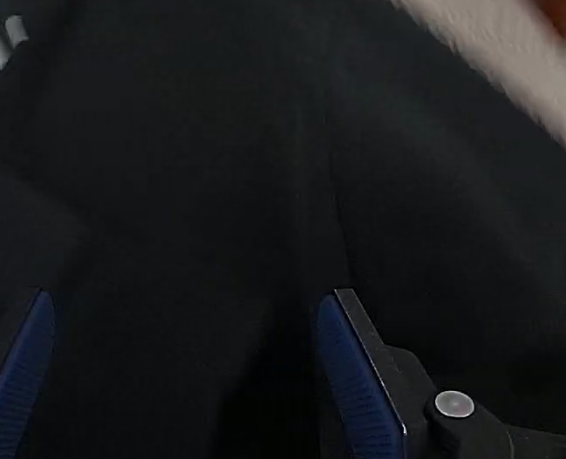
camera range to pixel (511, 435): 0.083 metres
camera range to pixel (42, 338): 0.101 metres
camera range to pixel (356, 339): 0.100 metres
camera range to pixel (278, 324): 0.154 metres
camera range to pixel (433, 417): 0.081 metres
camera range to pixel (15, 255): 0.142 metres
